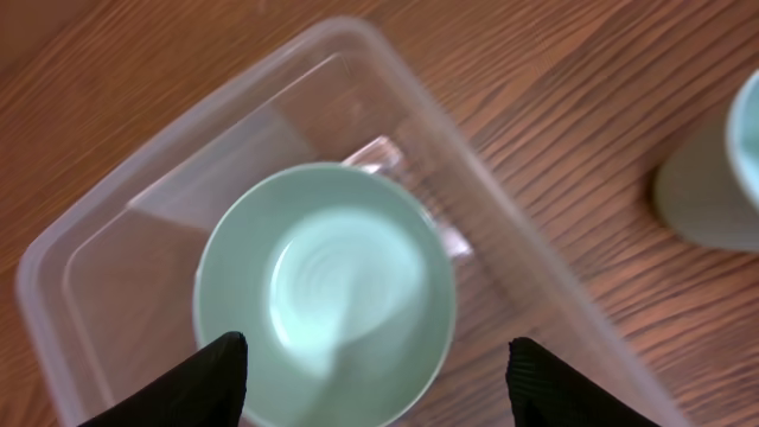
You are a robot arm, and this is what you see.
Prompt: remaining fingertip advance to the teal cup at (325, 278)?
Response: ~108 mm

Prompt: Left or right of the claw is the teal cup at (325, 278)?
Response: left

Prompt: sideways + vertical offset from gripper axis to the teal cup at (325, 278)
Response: left: 30 mm and down: 55 mm

